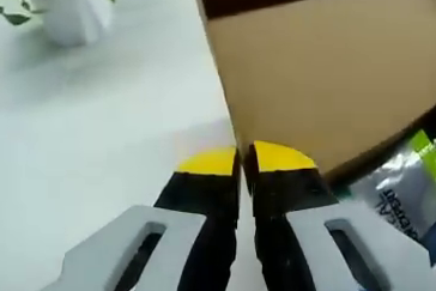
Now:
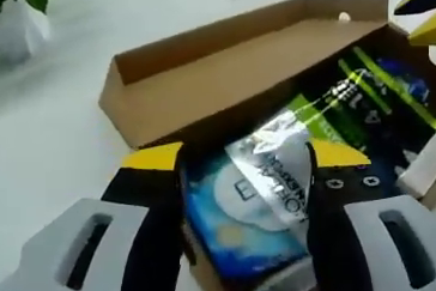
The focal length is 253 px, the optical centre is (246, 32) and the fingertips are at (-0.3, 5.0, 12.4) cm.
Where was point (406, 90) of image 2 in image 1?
out of view
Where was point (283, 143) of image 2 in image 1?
[402, 179]
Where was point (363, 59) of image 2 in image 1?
out of view
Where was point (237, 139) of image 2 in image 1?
[363, 176]
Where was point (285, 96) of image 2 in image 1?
[410, 131]
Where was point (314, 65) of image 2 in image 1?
out of view
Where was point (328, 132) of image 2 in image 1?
out of view
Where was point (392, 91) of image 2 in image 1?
out of view
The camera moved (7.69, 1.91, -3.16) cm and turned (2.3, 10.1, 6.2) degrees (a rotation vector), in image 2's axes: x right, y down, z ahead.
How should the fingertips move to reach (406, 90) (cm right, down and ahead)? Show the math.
Match in image 1: out of view, so can't triangulate
Estimated depth ≈ 20.3 cm
Right of the camera ≈ 15.3 cm
Down from the camera ≈ 5.6 cm
From the fingertips = (right, down, depth) - fingertips = (15.3, 5.6, 20.3) - (-0.3, 5.0, 12.4) = (15.6, 0.6, 7.9) cm
Would the fingertips close on that exact spot? no
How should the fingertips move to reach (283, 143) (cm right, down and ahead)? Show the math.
Match in image 1: (402, 179)
Lens distortion: too large to triangulate
Estimated depth ≈ 18.9 cm
Right of the camera ≈ 3.0 cm
Down from the camera ≈ 8.9 cm
From the fingertips = (right, down, depth) - fingertips = (3.0, 8.9, 18.9) - (-0.3, 5.0, 12.4) = (3.3, 3.9, 6.5) cm
Would the fingertips close on that exact spot? no
